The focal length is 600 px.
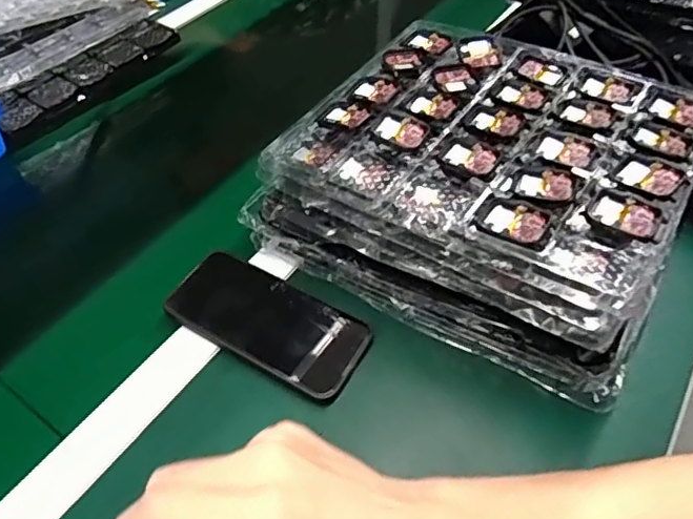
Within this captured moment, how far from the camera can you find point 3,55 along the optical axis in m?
0.739

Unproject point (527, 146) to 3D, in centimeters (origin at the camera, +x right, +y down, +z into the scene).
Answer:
(13.9, -8.9, 48.0)

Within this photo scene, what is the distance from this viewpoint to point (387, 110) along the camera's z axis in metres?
0.502

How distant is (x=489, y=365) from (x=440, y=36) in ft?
1.080

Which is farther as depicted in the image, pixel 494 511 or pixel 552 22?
pixel 552 22

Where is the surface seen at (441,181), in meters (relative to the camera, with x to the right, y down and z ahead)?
(0.070, -0.060, 0.459)

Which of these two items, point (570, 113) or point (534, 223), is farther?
point (570, 113)

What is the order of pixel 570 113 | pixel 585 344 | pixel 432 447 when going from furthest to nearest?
pixel 570 113 → pixel 432 447 → pixel 585 344

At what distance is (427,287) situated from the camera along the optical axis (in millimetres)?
461

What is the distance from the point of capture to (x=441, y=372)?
0.472 meters

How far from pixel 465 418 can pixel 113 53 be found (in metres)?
0.634

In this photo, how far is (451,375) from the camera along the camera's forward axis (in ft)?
1.547

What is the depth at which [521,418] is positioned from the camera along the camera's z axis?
1.505ft

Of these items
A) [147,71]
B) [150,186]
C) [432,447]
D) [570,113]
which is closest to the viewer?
[432,447]

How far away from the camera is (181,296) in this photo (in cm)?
47.9

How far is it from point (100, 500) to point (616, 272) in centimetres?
37.8

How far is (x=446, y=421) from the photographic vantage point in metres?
0.461

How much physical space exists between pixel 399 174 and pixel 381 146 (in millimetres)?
35

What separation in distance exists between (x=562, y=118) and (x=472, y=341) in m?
0.197

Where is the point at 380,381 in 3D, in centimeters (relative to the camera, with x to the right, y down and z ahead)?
(2.4, 9.2, 46.6)

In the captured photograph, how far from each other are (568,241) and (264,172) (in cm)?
23.5

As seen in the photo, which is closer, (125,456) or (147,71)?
(125,456)

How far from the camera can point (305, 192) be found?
475 millimetres
